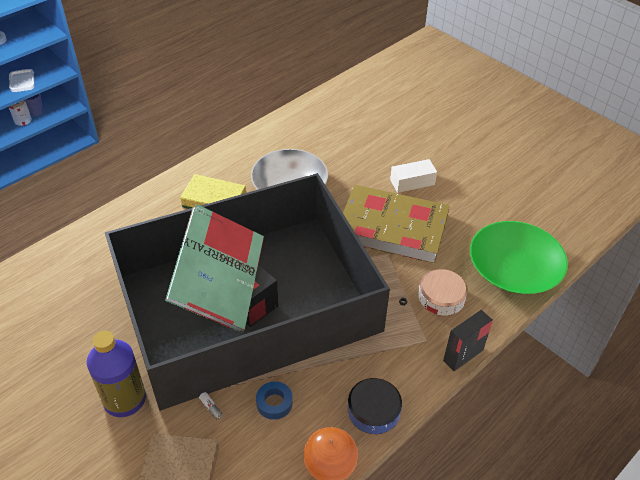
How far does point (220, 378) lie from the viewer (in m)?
1.172

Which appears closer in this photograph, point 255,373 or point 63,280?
point 255,373

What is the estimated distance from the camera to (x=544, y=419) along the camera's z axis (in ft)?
6.931

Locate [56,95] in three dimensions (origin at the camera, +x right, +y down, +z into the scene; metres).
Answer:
(-1.020, -0.559, 2.835)

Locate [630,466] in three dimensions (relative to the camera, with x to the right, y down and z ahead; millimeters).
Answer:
(372, 272, 878)

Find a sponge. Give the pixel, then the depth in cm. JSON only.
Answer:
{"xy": [208, 191], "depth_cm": 147.0}

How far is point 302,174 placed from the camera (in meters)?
1.542

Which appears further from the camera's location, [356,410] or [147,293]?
[147,293]

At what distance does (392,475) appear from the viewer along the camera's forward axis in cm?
199.3

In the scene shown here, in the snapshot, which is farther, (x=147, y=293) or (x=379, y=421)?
(x=147, y=293)

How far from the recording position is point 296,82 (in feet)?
10.496

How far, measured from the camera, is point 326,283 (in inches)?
52.90

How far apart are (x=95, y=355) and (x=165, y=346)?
0.186 metres

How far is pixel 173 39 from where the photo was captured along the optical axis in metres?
3.414

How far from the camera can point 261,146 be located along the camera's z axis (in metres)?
1.609

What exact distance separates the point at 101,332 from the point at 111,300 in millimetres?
256

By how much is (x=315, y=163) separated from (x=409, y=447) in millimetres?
939

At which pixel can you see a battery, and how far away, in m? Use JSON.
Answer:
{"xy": [211, 406], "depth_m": 1.161}

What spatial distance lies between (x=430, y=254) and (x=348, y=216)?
0.176m
